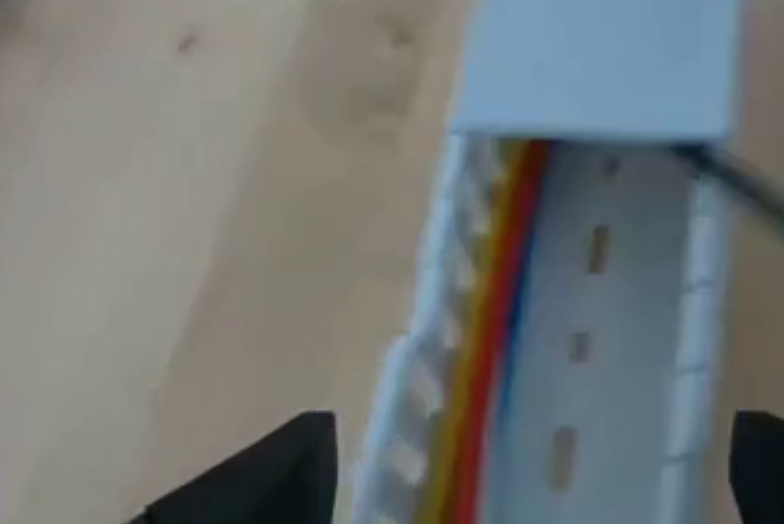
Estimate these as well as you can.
From the hand's current position, the white slotted duct at x=589, y=327 is to the right.
